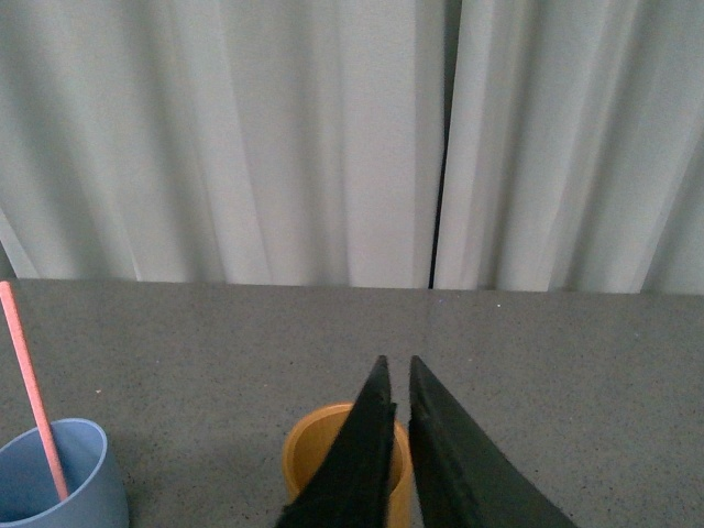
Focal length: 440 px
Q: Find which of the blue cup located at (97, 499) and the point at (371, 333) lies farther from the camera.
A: the point at (371, 333)
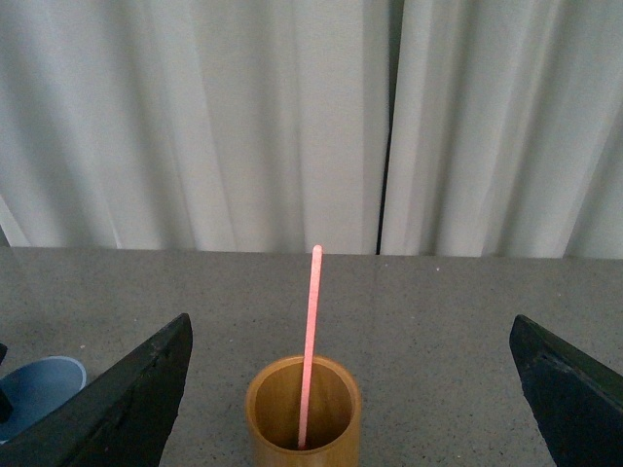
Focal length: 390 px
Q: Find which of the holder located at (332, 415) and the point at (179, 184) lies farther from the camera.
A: the point at (179, 184)
